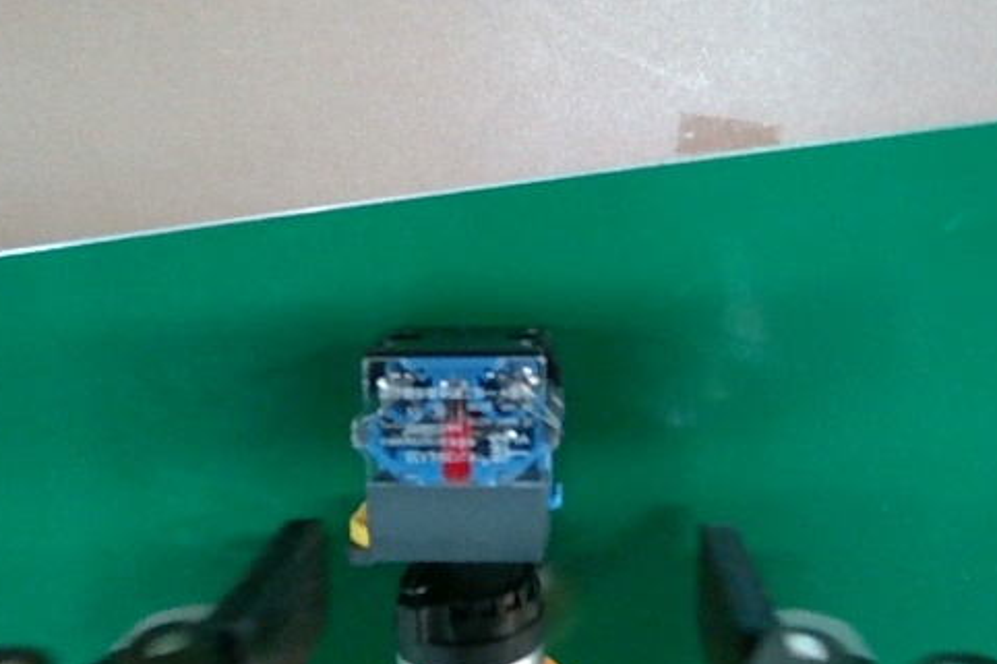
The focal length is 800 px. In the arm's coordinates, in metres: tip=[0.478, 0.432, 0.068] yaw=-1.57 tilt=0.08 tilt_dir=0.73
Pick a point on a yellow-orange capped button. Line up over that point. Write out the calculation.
Yellow-orange capped button: pixel (458, 462)
Going straight down, the gripper lands at: (517, 557)
Gap right in the picture ≈ -0.008 m
Gap up in the picture ≈ 0.026 m
Picture right, in the arm's axes = (cos(yaw), sin(yaw)) = (cos(-1.57), sin(-1.57)) = (0.001, -1.000)
Picture up, in the arm's axes = (-sin(yaw), cos(yaw)) = (1.000, 0.001)
Move = gap right × picture right + gap up × picture up = -0.008 × (0.001, -1.000) + 0.026 × (1.000, 0.001) = (0.026, 0.008) m
New position = tip + move = (0.478, 0.432) + (0.026, 0.008) = (0.504, 0.440) m
Length of the move = √(0.026² + 0.008²) = 0.027 m
Lined up before moving (within 0.02 m)? 0.027 ≥ 0.02, so no
